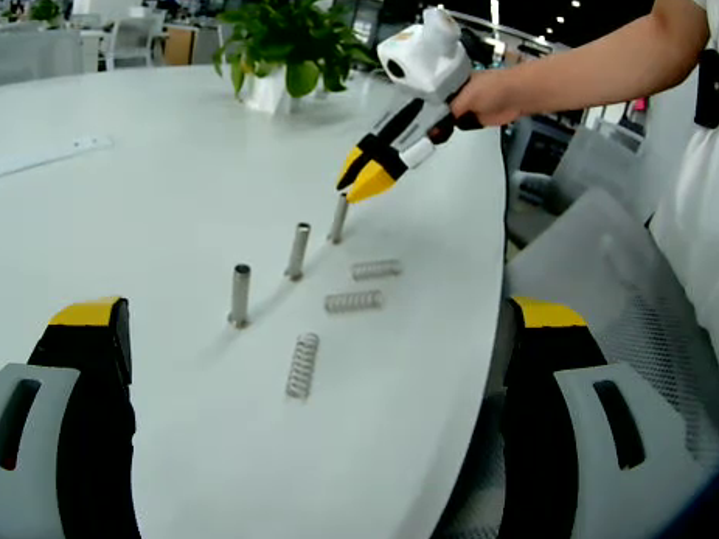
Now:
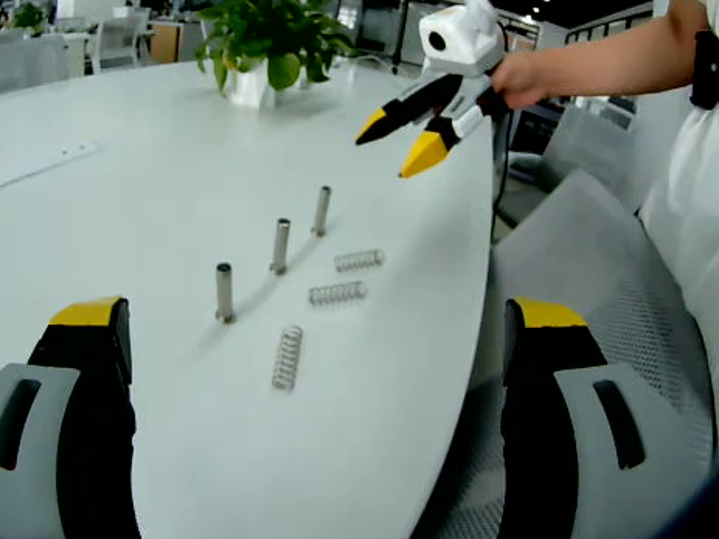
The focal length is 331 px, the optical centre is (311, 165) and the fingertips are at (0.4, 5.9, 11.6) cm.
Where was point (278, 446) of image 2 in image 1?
[290, 456]
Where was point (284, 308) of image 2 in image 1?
[300, 314]
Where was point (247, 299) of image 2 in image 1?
[262, 303]
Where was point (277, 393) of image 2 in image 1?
[290, 401]
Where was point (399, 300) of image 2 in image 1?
[416, 311]
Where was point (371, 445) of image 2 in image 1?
[386, 456]
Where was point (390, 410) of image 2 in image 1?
[405, 421]
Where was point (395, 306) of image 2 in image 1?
[411, 317]
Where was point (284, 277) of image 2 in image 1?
[300, 283]
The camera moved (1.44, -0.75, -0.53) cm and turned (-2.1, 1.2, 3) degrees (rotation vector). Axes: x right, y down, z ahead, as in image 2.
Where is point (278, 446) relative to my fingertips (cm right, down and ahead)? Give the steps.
Same point in image 1: (290, 456)
Lens distortion: too large to triangulate
Estimated depth ≈ 15.0 cm
Right of the camera ≈ -2.0 cm
Down from the camera ≈ 17.7 cm
Offset = (right, down, depth) - fingertips = (-2.0, 17.7, 15.0) - (0.4, 5.9, 11.6) = (-2.4, 11.8, 3.4) cm
Would the fingertips close on that exact spot? no
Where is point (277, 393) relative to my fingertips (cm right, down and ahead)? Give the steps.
Same point in image 1: (290, 401)
Lens distortion: too large to triangulate
Estimated depth ≈ 18.8 cm
Right of the camera ≈ -2.4 cm
Down from the camera ≈ 15.8 cm
Offset = (right, down, depth) - fingertips = (-2.4, 15.8, 18.8) - (0.4, 5.9, 11.6) = (-2.8, 9.9, 7.2) cm
Would the fingertips close on that exact spot? no
